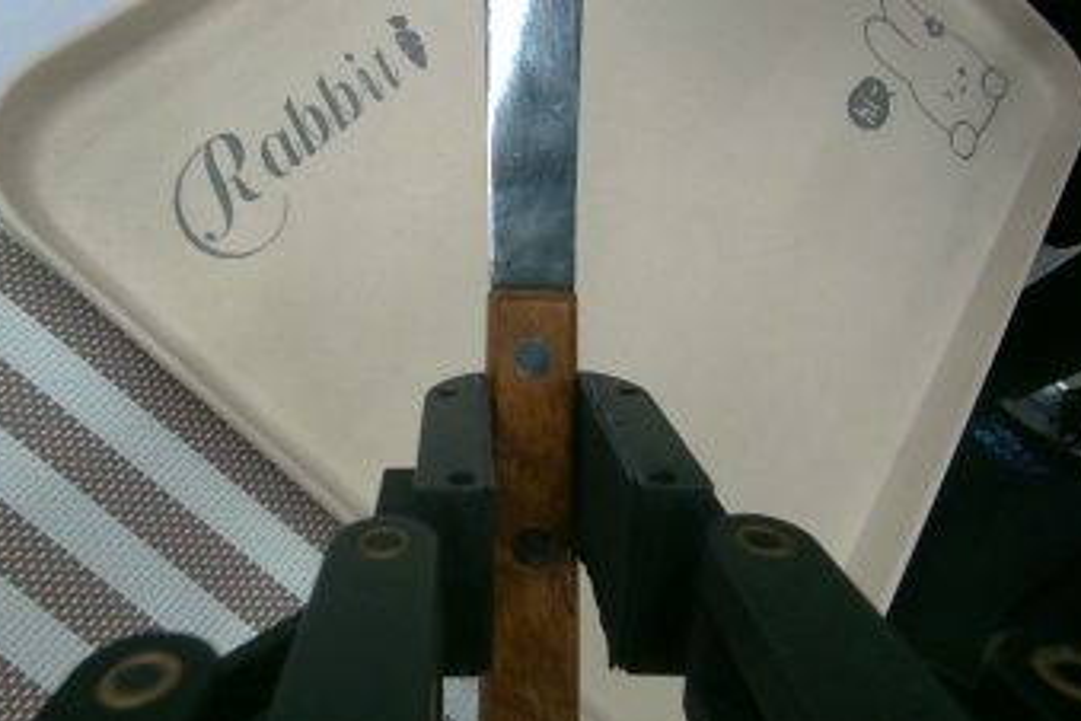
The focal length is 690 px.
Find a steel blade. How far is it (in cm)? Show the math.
Location: (534, 39)
Endpoints: (489, 145), (575, 145)
Apparent size = 575 − 489 = 86 px
Actual size ≈ 1.1 cm
Depth = focal length × actual size ÷ apparent size = 690 × 1.1 ÷ 86 = 8.8 cm
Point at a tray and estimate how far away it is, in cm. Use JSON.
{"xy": [234, 148], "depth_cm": 18.5}
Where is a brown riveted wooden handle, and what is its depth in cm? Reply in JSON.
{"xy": [527, 690], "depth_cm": 9.5}
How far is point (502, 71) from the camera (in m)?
0.092
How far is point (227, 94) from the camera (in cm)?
18.9
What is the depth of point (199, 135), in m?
0.183
